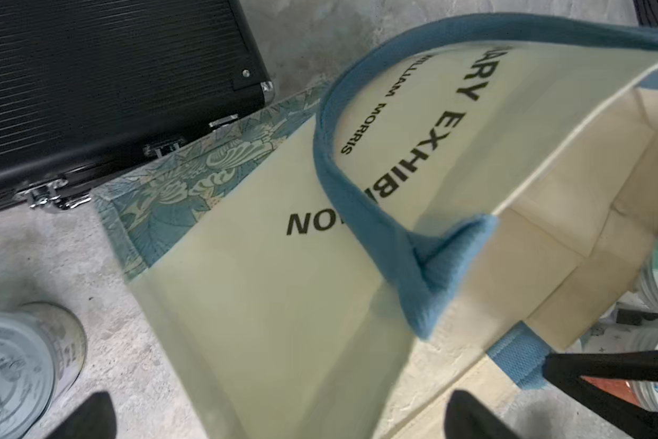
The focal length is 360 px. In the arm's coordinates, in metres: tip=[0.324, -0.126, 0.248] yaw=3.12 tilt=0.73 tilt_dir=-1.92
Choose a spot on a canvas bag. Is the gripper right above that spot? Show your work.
Canvas bag: pixel (280, 320)
Where the gripper would land: (244, 365)
Gap right in the image ~ 0.014 m
Gap up in the image ~ 0.016 m
Image right, in the arm's axes = (cos(yaw), sin(yaw)) = (cos(3.12), sin(3.12)) = (-1.000, 0.022)
Image up, in the arm's axes = (-sin(yaw), cos(yaw)) = (-0.022, -1.000)
Move = gap right * image right + gap up * image up = 0.014 * (-1.000, 0.022) + 0.016 * (-0.022, -1.000) = (-0.014, -0.016) m
Goal = tip + move = (0.324, -0.126) + (-0.014, -0.016) = (0.310, -0.142) m
Distance to move = sqrt((-0.014)**2 + (-0.016)**2) = 0.021 m
Lined up (within 0.02 m)? 0.021 >= 0.02, so no
